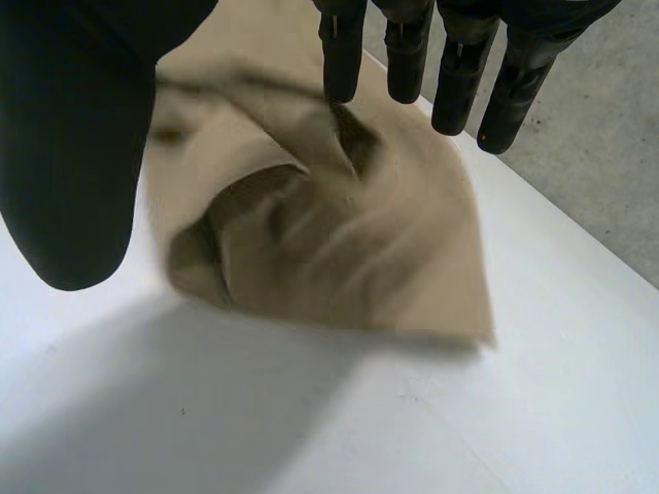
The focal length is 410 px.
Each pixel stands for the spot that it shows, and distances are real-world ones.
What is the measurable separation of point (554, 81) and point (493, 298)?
37.2 centimetres

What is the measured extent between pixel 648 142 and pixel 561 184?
0.116 metres

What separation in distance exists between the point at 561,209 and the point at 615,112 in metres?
0.152

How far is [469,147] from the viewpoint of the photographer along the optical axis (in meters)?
0.628

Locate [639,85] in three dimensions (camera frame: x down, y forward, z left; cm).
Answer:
(-21.2, 53.9, -42.1)

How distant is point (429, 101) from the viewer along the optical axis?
2.279 ft

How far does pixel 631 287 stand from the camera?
1.857ft

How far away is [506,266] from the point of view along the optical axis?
477mm

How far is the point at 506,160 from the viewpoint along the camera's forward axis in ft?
2.148

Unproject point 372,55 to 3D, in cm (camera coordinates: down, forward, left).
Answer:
(-34.0, 72.9, -8.4)

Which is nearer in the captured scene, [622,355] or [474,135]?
[622,355]

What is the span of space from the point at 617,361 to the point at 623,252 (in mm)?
224

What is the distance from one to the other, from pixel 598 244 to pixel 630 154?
134mm

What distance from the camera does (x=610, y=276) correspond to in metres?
0.563

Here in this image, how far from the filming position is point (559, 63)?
1.903ft

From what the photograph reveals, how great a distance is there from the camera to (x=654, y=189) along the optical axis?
1.843 ft

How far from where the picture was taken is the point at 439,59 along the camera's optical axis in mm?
678

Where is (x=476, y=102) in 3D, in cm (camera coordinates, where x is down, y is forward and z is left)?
(-23.0, 65.6, -24.4)

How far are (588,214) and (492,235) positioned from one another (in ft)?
0.736
